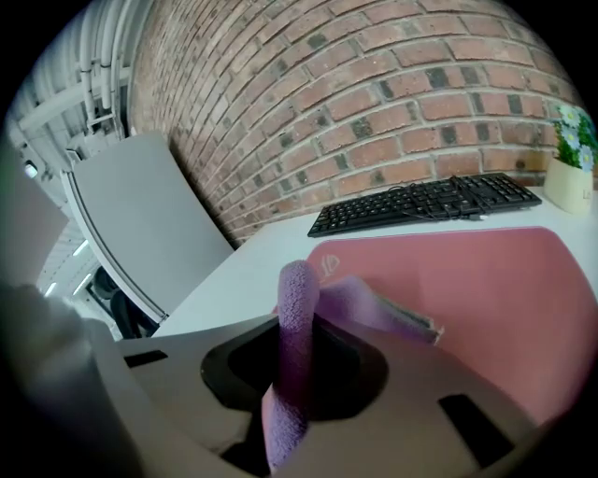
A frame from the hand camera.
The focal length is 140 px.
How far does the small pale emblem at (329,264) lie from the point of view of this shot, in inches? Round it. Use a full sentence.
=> From where the picture was taken, the small pale emblem at (329,264) is about 8 inches away.
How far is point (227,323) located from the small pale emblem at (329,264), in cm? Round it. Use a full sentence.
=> As the crow flies, point (227,323) to the small pale emblem at (329,264) is 19 centimetres.
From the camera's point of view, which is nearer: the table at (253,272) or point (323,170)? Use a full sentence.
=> In the comparison between the table at (253,272) and point (323,170), the closer to the camera is the table at (253,272).
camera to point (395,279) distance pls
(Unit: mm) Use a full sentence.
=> From the viewpoint of this photo, point (395,279) is 135 millimetres away.
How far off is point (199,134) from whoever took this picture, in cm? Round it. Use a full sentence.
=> Relative to the camera, point (199,134) sits at a depth of 44 centimetres.
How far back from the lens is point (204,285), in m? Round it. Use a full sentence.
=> Measured from the camera, point (204,285) is 0.37 metres away.
